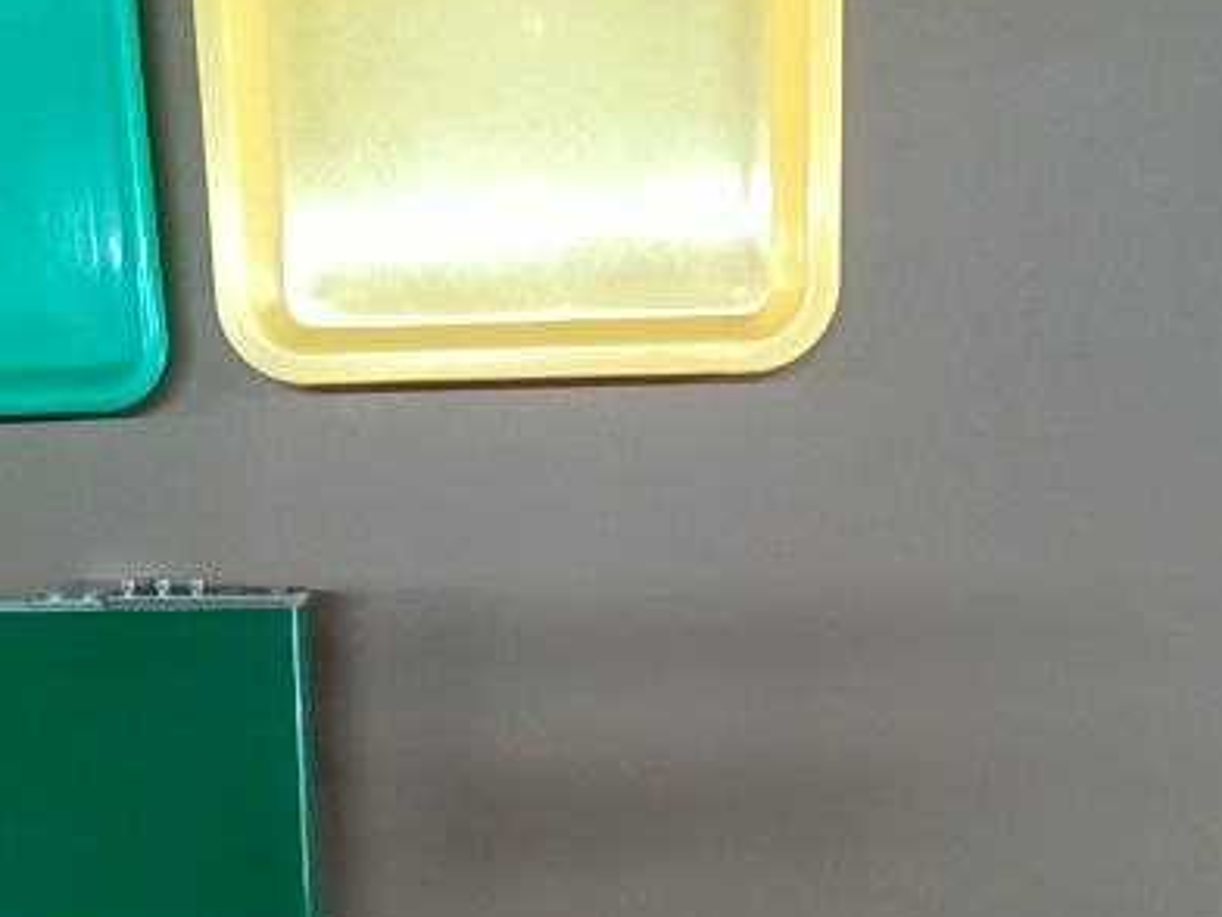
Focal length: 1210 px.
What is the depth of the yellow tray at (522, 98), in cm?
50.8
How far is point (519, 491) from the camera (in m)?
0.549
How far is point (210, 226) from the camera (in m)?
0.531
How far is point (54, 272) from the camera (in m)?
0.535
